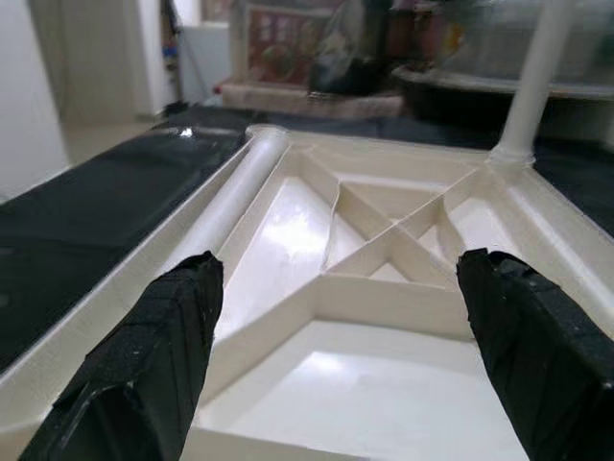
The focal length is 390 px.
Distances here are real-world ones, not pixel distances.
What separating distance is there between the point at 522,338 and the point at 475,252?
27 millimetres

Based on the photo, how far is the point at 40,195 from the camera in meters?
0.385

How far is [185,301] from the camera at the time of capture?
0.258 ft

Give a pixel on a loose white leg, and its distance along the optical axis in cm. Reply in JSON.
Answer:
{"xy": [235, 197], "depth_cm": 32.3}

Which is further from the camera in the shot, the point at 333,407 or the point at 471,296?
the point at 333,407

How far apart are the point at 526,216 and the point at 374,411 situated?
0.247 metres

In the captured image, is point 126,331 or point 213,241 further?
point 213,241

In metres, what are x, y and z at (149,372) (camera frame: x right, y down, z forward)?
(-0.025, 0.023, 0.061)

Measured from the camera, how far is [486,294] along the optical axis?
9.0 centimetres

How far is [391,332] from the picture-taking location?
0.224 metres

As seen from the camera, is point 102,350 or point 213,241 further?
point 213,241

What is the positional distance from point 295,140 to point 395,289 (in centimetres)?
31.3

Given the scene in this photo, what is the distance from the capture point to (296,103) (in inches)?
41.64

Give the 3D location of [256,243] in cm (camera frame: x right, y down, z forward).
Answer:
(-3.9, 1.2, 29.7)

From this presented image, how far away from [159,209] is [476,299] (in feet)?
1.079

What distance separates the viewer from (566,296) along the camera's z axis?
0.075 metres

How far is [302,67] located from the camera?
1042 millimetres

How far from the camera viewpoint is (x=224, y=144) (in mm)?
562
